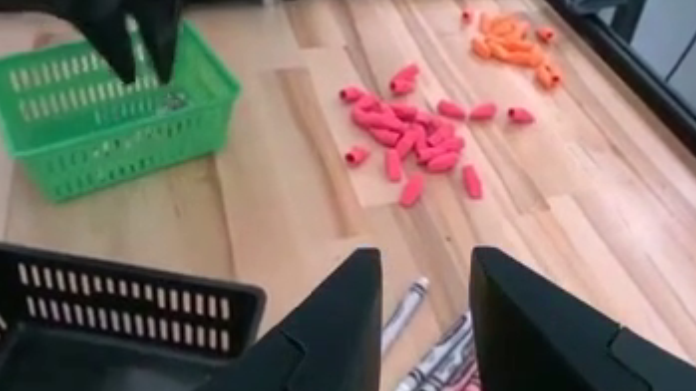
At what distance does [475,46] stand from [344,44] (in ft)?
0.42

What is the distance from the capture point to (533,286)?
0.09m

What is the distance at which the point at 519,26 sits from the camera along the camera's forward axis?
0.65 m

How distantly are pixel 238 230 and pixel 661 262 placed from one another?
0.29 metres

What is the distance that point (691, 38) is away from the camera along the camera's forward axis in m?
2.29

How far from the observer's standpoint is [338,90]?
1.818ft

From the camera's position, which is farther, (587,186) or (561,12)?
(561,12)

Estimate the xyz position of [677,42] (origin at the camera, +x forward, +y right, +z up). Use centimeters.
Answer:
(225.2, 118.9, 55.0)

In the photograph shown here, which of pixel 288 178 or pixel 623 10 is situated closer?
pixel 288 178

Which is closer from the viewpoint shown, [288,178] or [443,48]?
[288,178]

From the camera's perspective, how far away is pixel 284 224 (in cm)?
44.2

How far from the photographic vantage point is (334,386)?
0.06 m

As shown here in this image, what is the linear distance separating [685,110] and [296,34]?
35.9cm

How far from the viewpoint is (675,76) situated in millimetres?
2123

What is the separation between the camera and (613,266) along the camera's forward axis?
0.44m

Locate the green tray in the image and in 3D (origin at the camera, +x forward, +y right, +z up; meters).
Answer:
(106, 106), at (0.509, -0.188, 0.070)

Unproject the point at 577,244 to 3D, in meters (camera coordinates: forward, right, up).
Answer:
(0.450, 0.161, -0.034)

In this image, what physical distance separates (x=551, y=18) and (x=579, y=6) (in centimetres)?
3.1
